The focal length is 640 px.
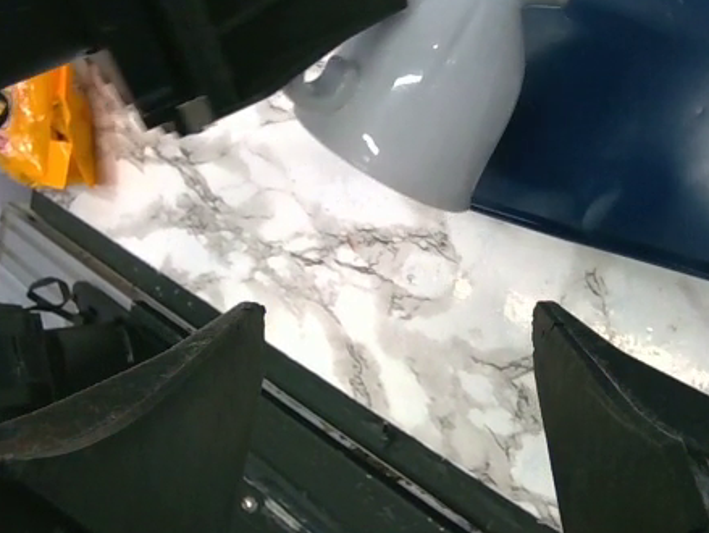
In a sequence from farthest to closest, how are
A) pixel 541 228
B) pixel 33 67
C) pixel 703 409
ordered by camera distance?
pixel 541 228 > pixel 33 67 > pixel 703 409

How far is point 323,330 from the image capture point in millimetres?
414

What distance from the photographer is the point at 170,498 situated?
0.099 metres

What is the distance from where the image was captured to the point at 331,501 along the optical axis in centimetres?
41.6

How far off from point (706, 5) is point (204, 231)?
37.1cm

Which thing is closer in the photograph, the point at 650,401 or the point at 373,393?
the point at 650,401

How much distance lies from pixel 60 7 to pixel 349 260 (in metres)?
0.259

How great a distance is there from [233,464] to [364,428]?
27.7cm

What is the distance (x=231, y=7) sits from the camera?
6.97 inches

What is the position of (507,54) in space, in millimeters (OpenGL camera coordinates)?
(57, 79, -227)

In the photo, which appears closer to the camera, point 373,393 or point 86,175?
point 373,393

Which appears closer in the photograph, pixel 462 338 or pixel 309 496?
pixel 462 338

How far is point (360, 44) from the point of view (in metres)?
0.229

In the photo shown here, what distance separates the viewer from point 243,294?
468 millimetres

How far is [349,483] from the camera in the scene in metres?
0.406

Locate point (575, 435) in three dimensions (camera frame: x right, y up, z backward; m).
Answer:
(0.037, -0.028, -0.105)

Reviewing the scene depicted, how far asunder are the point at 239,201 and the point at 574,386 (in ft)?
1.268

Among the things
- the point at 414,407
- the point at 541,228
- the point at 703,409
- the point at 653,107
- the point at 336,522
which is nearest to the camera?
the point at 703,409

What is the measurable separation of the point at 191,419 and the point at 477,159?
0.524 feet

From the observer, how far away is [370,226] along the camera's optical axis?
1.255 feet

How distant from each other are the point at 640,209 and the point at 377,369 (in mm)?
183

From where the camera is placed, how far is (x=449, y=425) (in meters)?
0.351

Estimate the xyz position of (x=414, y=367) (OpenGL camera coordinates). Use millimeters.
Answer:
(35, -58, -365)
